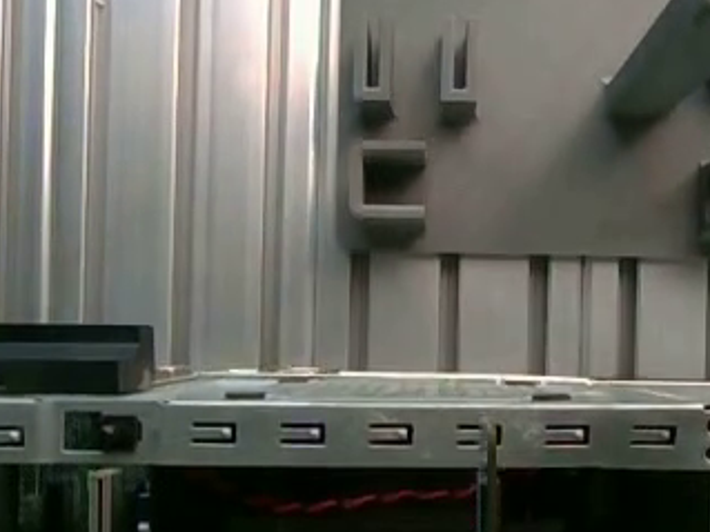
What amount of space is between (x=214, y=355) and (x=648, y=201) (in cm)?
20.1

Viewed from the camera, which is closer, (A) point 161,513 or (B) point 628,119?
(A) point 161,513

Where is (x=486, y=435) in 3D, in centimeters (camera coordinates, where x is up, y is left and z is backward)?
(-4.1, -3.2, -21.1)

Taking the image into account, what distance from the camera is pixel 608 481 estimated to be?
36.2 cm

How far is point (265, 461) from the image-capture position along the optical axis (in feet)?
0.72

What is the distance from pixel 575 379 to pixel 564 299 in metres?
0.04

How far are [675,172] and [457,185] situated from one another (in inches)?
3.76

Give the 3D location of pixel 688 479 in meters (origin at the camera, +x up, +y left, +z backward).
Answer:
(-0.062, -0.097, -0.246)

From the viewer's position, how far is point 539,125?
0.39 meters

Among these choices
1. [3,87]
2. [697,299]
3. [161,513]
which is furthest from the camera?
[3,87]

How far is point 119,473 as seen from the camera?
37.3 centimetres

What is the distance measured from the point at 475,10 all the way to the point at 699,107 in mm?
107

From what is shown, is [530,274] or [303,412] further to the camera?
[530,274]

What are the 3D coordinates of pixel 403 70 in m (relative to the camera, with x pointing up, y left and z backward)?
(0.084, -0.022, -0.392)

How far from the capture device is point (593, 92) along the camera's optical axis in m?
0.39

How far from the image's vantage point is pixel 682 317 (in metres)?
0.38

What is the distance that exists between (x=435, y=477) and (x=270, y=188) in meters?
0.20

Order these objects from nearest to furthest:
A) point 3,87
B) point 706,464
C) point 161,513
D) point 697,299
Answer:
1. point 706,464
2. point 161,513
3. point 697,299
4. point 3,87

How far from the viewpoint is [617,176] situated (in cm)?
38.2

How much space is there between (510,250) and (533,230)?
13mm

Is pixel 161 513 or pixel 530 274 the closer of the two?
pixel 161 513

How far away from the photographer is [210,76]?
40.4 cm

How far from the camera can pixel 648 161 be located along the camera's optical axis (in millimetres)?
382
